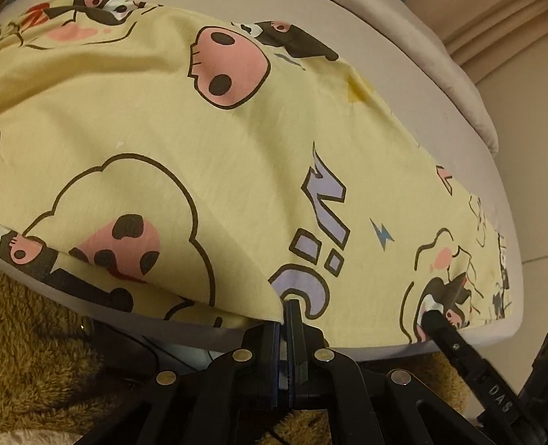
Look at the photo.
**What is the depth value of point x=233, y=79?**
12.0 cm.

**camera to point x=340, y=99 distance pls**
16.6 cm.

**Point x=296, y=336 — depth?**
8.7 cm.

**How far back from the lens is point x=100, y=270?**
8.4 cm.

